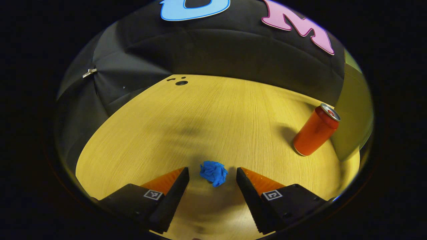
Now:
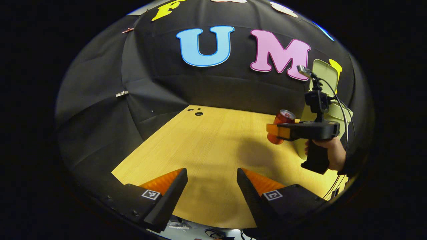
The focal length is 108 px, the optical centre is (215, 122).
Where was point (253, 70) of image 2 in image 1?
[266, 24]
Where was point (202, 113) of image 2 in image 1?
[186, 82]
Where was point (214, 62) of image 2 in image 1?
[205, 13]
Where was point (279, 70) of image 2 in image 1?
[302, 33]
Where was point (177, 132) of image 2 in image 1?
[139, 114]
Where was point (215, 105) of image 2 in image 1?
[207, 72]
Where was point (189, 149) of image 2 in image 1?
[146, 150]
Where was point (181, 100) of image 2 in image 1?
[161, 69]
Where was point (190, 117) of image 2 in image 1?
[168, 88]
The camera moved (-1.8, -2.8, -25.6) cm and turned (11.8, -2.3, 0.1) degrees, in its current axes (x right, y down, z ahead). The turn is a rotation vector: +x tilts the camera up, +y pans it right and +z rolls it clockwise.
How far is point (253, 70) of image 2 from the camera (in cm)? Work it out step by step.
Same point in image 1: (266, 24)
Lens distortion: too large to triangulate
Depth: about 49.7 cm
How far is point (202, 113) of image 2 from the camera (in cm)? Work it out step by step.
Same point in image 1: (186, 82)
Lens distortion: too large to triangulate
Depth: about 72.4 cm
